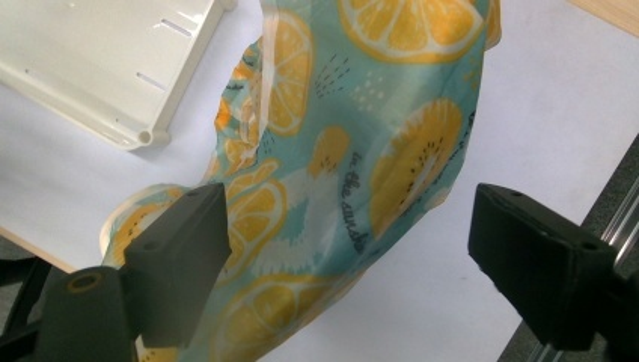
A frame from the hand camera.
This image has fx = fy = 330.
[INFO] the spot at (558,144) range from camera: 13.1 inches
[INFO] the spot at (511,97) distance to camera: 13.1 inches
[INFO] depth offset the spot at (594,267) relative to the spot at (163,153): -11.4 inches
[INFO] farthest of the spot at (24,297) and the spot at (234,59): the spot at (24,297)
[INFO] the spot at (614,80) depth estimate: 12.8 inches
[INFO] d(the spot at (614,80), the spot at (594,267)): 14.6 inches
